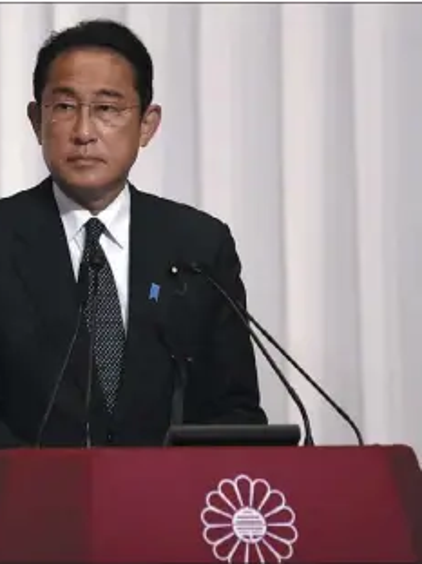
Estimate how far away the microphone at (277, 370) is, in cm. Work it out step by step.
Edges: (187, 264), (361, 445)
Actual size parallel to the image plane ≈ 32.4 cm
Apparent size = √((361 - 187)² + (445 - 264)²) = 251 px
Focal length ≈ 8650 px
Depth = focal length × actual size / apparent size = 8650 × 32.4 / 251 = 1116.6 cm
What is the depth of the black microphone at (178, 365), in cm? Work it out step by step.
Edges: (169, 322), (181, 425)
Actual size parallel to the image plane ≈ 13.6 cm
Apparent size = √((181 - 169)² + (425 - 322)²) = 104 px
Depth = focal length × actual size / apparent size = 8650 × 13.6 / 104 = 1131.2 cm
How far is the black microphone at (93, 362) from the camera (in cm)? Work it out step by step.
Edges: (92, 262), (92, 446)
Actual size parallel to the image plane ≈ 24.1 cm
Apparent size = 446 - 262 = 184 px
Depth = focal length × actual size / apparent size = 8650 × 24.1 / 184 = 1133.0 cm
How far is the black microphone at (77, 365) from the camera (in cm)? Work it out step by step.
Edges: (86, 280), (46, 447)
Actual size parallel to the image plane ≈ 22.6 cm
Apparent size = √((86 - 46)² + (447 - 280)²) = 172 px
Depth = focal length × actual size / apparent size = 8650 × 22.6 / 172 = 1136.6 cm
